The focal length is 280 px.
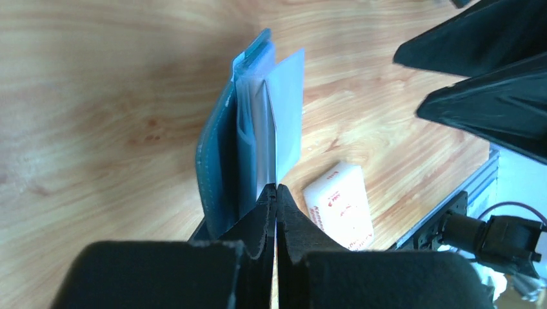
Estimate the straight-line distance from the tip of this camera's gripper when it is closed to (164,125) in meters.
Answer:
0.11

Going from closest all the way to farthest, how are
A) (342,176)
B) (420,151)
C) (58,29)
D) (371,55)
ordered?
(58,29) → (342,176) → (371,55) → (420,151)

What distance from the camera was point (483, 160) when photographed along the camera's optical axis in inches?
25.05

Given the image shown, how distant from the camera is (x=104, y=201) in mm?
191

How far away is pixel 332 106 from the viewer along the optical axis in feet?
1.02

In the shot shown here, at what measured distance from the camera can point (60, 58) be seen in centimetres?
16.5

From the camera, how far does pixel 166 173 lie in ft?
0.70

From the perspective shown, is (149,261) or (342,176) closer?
(149,261)

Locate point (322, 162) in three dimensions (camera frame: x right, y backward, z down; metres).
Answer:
(0.049, -0.315, 0.006)

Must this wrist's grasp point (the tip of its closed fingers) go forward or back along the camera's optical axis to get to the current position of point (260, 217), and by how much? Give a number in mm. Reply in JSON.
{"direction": "back", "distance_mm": 53}

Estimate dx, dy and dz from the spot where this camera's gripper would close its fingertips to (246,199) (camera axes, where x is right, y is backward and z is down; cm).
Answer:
(-1.4, 1.7, 0.3)

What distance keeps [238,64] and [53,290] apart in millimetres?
189

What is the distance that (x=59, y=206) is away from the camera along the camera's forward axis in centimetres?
17.6

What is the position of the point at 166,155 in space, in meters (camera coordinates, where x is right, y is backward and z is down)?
(-0.085, -0.211, -0.001)

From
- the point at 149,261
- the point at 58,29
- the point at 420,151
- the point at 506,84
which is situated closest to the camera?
the point at 149,261

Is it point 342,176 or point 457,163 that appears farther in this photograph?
point 457,163

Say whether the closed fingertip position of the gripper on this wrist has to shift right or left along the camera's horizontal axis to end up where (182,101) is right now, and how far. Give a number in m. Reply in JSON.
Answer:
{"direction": "left", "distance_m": 0.072}

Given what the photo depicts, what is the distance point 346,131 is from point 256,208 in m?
0.25

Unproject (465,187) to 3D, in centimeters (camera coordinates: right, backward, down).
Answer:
(39.7, -58.7, 6.3)

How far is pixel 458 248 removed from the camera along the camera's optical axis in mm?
509

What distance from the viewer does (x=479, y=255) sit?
0.46 metres

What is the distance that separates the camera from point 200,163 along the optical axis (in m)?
0.10

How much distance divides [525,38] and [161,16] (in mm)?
230

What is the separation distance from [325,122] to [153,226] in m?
0.20

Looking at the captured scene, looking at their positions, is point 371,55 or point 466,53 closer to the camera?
point 466,53

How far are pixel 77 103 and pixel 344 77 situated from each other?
25.2 cm

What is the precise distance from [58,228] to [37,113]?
7.3 cm
